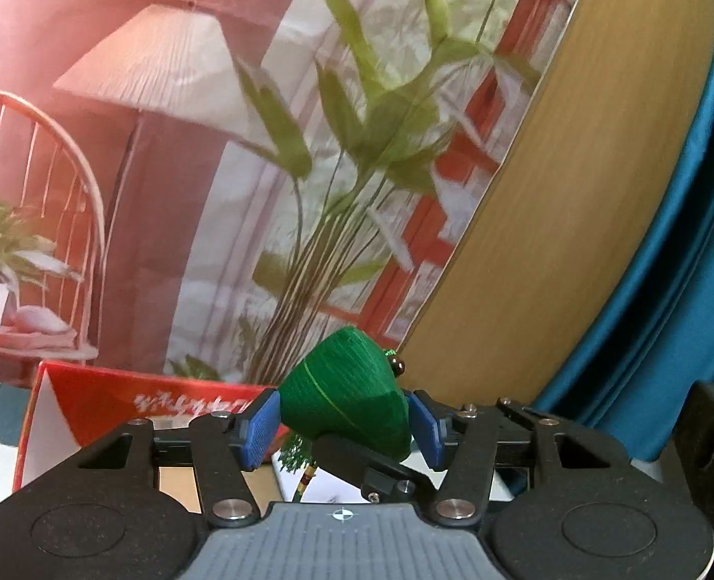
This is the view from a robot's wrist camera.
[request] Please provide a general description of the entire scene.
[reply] A black gripper occupies the foreground, with a red box with white lettering behind it. The background shows a printed picture of an interior with a lamp, a chair and a leafy plant. A tan wood-toned surface and a blue curtain-like fabric appear on the right.
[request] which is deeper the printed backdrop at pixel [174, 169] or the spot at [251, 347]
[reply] the spot at [251, 347]
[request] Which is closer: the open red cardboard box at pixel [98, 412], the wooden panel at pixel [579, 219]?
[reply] the open red cardboard box
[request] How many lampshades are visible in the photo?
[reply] There is one lampshade visible.
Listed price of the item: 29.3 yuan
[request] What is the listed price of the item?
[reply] The listed price of the item is 29.3 yuan.
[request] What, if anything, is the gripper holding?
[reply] The gripper is holding a green, roughly pyramid-shaped object with a tassel.
